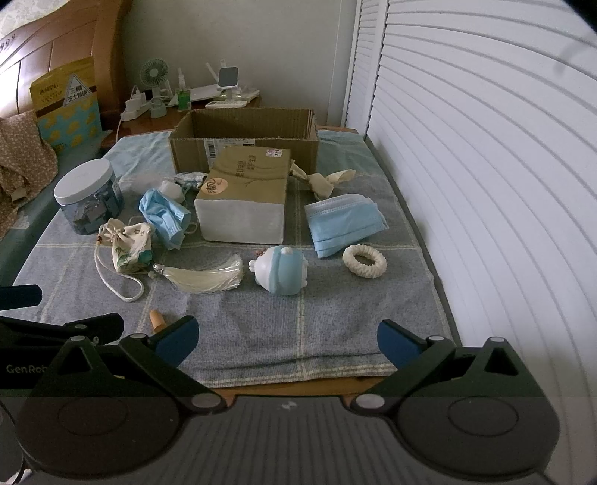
[request] Is the separation between the spot at pixel [162, 248] and the camera under 7 in?
[reply] No.
[request] How far back is the spot at pixel [233, 123] relative to the spot at pixel [206, 146], as seen by the camera?
[reply] 3.8 in.
[request] Compare the depth of the spot at pixel [157, 411] and the spot at pixel [141, 315]. Which is farther?
[reply] The spot at pixel [141, 315].
[request] Can you tell how far the spot at pixel [325, 366] is from the camera?
[reply] 8.5 in.
